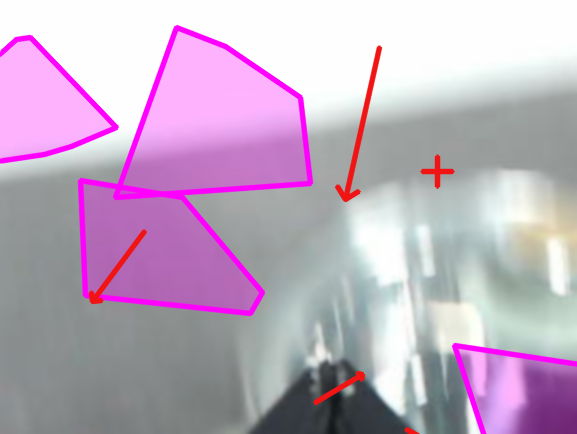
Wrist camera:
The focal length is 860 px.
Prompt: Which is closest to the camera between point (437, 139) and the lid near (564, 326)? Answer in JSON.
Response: {"estimate": "lid near (564, 326)"}

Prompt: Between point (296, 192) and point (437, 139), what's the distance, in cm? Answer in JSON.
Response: {"estimate_cm": 15.7}

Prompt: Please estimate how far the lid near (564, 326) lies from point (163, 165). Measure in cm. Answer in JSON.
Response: {"estimate_cm": 52.9}

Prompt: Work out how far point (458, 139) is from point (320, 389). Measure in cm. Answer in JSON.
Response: {"estimate_cm": 69.8}

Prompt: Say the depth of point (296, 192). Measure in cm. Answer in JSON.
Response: {"estimate_cm": 72.9}

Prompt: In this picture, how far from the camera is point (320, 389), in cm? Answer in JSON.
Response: {"estimate_cm": 11.9}

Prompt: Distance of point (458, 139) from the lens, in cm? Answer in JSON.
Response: {"estimate_cm": 79.2}

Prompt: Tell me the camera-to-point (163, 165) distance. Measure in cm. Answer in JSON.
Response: {"estimate_cm": 78.1}

